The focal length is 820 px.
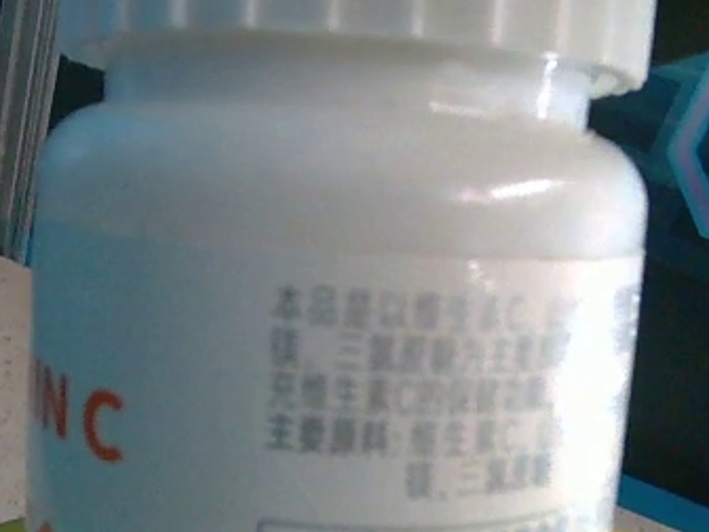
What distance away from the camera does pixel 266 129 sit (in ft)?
0.152

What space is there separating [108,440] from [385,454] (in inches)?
0.66

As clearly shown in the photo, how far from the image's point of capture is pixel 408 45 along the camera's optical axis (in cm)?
4.8

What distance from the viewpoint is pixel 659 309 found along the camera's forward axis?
0.635m

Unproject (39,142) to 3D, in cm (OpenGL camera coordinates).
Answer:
(-27.0, 10.6, -67.9)

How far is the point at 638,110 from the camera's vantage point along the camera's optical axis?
59.0 cm

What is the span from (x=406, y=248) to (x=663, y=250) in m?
0.615

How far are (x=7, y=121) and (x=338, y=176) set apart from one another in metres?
0.688

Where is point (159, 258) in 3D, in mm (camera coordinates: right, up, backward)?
(-11, 0, -46)

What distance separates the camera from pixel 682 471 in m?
0.676

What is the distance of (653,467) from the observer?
68.0 cm

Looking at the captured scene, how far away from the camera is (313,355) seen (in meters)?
0.046

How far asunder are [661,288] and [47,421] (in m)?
0.627

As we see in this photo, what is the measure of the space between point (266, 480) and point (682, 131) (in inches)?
23.62

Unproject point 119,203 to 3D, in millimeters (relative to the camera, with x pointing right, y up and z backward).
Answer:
(-14, 4, -48)

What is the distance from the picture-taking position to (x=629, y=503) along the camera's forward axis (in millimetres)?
656

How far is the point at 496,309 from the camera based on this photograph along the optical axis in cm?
4.8

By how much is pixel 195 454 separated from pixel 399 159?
0.067ft
